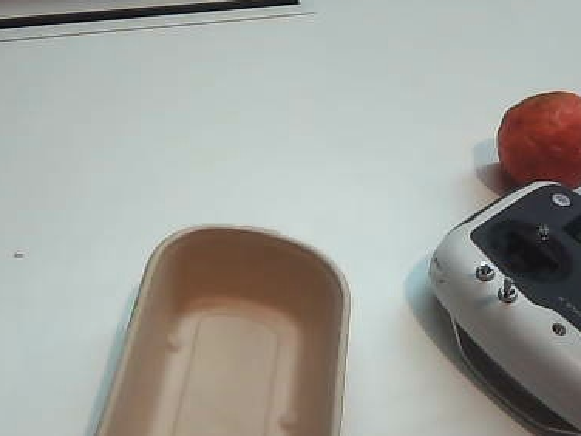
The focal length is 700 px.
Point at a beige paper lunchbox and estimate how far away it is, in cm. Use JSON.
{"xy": [227, 384], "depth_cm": 39.7}
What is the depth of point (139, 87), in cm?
53.8
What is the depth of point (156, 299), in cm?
38.7
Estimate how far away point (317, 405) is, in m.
0.37
